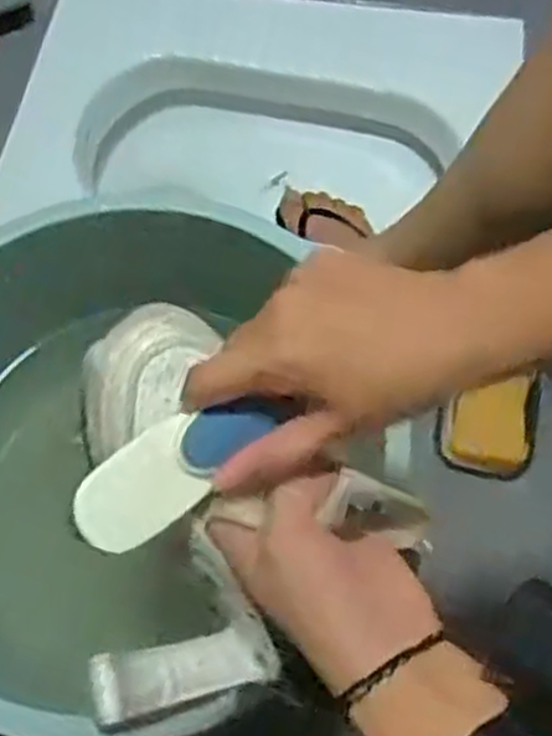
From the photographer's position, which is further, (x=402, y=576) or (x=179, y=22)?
(x=179, y=22)

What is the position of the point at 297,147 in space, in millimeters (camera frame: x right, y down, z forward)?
(26, -279, 1098)

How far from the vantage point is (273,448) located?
37.8cm

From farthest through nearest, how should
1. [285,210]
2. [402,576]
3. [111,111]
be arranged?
[111,111] > [285,210] > [402,576]

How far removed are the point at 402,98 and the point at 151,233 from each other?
49.5cm

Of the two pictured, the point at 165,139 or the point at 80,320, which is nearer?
the point at 80,320

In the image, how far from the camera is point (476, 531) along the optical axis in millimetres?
824

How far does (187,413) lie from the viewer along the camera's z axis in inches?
15.08

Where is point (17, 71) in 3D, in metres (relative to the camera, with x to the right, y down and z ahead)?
(-0.318, -0.366, 1.053)

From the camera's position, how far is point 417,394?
363 mm

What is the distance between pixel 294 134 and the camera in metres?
1.091

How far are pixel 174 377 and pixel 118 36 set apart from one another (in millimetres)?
814

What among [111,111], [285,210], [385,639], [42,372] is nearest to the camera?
[385,639]

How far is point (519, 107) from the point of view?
2.085 ft

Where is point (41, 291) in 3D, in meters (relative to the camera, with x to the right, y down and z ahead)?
(-0.178, -0.059, 0.658)

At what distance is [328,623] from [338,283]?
13.3cm

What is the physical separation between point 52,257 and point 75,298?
1.42 inches

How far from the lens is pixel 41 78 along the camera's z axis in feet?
3.665

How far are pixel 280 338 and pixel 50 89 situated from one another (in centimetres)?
89.3

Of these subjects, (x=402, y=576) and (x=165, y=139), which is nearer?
(x=402, y=576)

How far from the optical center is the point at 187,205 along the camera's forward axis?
0.646 meters

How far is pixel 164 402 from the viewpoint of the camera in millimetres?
404

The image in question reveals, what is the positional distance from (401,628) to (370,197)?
83.1 centimetres
